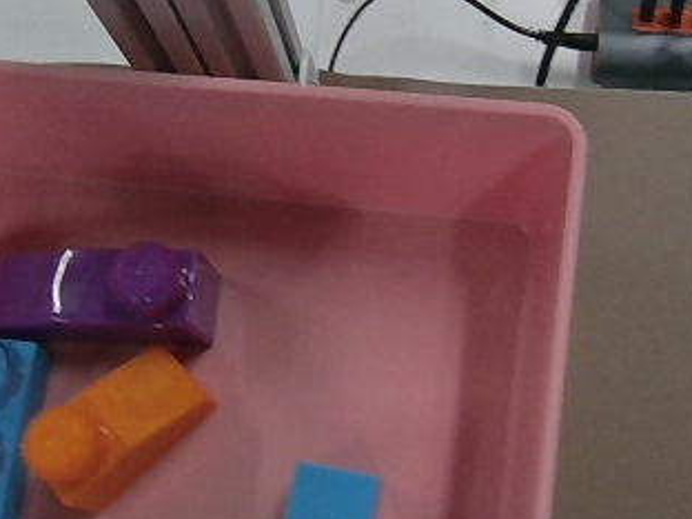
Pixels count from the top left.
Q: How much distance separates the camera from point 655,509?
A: 39.5 cm
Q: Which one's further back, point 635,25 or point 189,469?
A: point 635,25
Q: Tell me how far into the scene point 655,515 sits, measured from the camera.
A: 39.4 cm
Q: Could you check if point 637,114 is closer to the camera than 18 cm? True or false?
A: false
